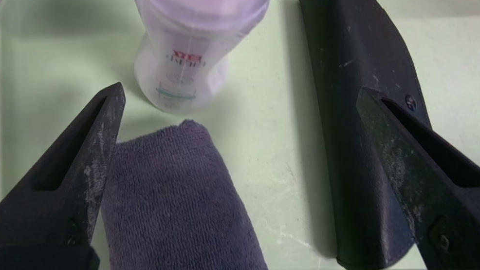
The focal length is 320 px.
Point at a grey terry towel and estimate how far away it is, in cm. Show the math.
Position in the image: (178, 225)
Endpoints: (106, 237), (236, 192)
Span in pixels = sqrt((236 - 106)^2 + (237 - 192)^2) = 138 px
Real span: about 6.2 cm
Distance = focal length * real span / span in pixels = 320 * 6.2 / 138 = 14.4 cm
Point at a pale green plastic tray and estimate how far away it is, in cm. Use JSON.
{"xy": [70, 30], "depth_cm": 19.2}
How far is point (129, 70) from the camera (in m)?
0.193
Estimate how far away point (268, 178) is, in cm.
19.2
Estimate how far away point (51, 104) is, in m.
0.179
